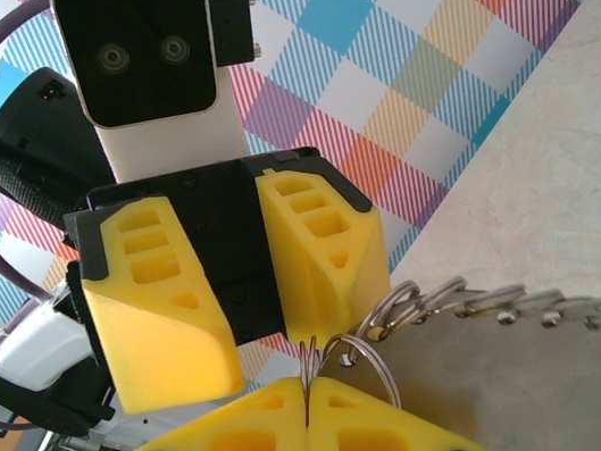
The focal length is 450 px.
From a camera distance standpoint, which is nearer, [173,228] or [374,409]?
[374,409]

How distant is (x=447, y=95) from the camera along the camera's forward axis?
73.7cm

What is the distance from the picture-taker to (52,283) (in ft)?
2.555

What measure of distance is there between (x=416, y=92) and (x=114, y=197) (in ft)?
2.185

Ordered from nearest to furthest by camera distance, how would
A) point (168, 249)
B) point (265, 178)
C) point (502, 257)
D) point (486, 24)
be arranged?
point (168, 249) < point (265, 178) < point (502, 257) < point (486, 24)

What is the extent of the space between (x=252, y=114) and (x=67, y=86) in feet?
1.682

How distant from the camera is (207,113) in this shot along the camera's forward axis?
157 mm

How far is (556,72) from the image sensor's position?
621 millimetres

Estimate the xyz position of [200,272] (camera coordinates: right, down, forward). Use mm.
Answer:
(-23, 11, 101)

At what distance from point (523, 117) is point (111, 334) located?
2.224 feet

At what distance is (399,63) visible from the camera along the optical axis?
710 millimetres

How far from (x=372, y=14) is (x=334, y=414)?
0.710 metres

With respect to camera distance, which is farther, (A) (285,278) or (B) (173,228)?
(A) (285,278)

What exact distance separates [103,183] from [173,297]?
0.140 metres

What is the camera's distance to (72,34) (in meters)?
0.128

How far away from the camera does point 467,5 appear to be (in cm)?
69.2

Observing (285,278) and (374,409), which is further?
(285,278)

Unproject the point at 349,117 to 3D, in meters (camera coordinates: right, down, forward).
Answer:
(0.079, -0.175, 0.730)

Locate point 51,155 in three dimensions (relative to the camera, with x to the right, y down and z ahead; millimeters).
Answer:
(-113, -32, 201)

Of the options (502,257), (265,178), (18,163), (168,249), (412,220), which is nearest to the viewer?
(168,249)

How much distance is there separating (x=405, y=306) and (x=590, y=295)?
395mm

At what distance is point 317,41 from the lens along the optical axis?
0.686 m

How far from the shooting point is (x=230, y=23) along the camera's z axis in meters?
0.145
